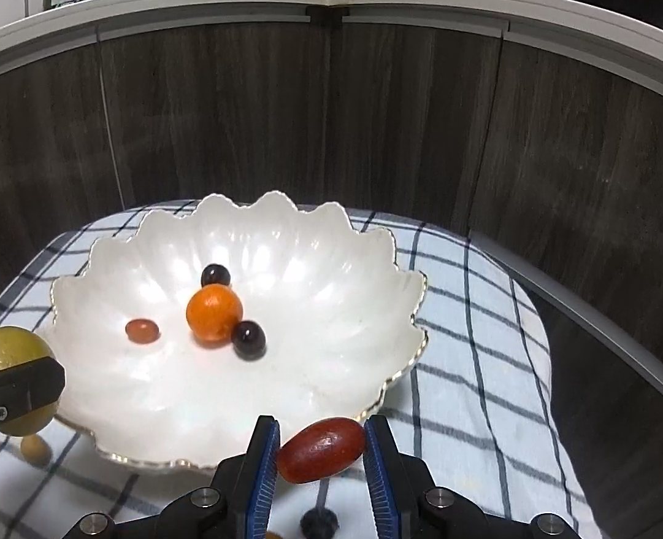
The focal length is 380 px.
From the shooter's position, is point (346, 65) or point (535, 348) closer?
point (535, 348)

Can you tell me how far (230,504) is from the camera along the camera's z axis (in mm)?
67

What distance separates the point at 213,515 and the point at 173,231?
0.324 metres

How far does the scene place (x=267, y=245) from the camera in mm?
359

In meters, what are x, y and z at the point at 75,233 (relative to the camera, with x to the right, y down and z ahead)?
(-0.348, -0.062, 0.433)

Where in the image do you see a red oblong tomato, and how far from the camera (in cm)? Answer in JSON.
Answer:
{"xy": [321, 447], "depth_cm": 10.4}

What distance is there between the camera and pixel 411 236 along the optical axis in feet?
1.448

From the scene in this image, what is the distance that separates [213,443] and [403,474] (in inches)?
6.82

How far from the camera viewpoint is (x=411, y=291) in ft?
0.873

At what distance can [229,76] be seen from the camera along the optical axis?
0.608 metres

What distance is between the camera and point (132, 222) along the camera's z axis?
0.457m

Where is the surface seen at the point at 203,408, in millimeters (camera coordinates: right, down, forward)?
(-87, 93, 235)

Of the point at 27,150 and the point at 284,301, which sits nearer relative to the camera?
the point at 284,301

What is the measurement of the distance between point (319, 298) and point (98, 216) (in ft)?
1.587

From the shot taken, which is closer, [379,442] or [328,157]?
[379,442]

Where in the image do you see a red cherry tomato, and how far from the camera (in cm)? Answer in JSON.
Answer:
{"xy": [143, 329], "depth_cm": 27.7}

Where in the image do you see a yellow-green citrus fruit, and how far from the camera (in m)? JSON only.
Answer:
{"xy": [3, 354], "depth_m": 0.103}

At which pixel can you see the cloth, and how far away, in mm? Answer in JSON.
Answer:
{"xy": [486, 391], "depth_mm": 260}

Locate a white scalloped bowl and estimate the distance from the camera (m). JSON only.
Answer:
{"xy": [315, 282], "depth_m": 0.340}

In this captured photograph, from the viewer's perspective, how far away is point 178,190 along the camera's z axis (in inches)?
25.90

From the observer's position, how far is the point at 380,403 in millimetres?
176

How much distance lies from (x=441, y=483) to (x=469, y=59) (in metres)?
0.539

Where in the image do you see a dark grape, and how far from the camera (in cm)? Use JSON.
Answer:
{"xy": [321, 525], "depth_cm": 16.9}
